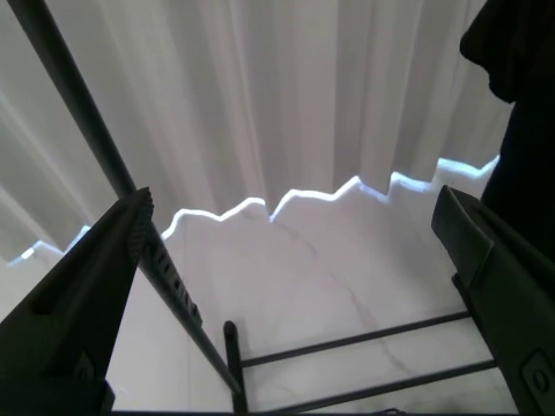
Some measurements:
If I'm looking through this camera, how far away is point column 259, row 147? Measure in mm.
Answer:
about 1122 mm
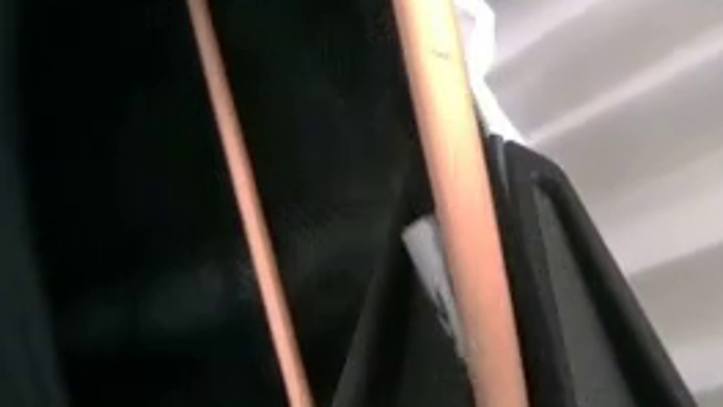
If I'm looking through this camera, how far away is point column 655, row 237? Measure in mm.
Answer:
about 1233 mm
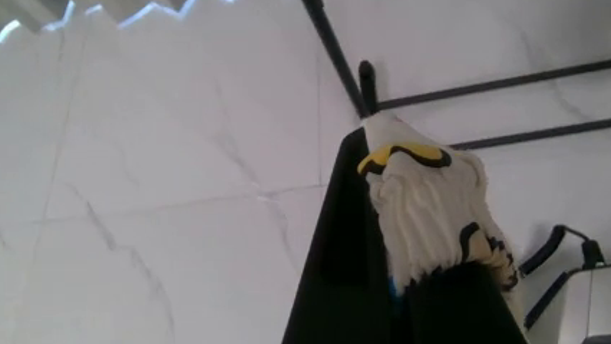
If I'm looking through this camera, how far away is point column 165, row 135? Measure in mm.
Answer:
about 1235 mm
